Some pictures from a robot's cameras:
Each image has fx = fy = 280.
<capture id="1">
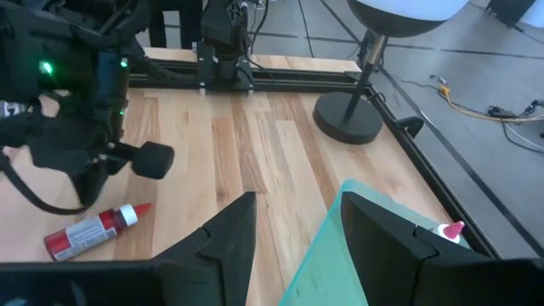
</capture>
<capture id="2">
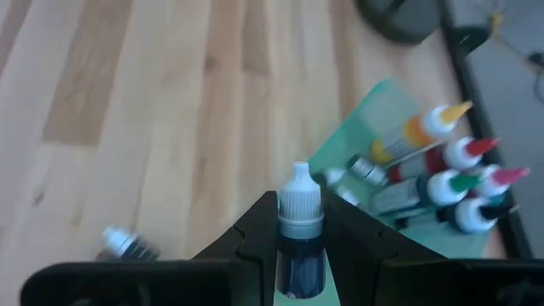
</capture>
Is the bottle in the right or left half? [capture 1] left
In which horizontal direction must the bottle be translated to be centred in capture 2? left
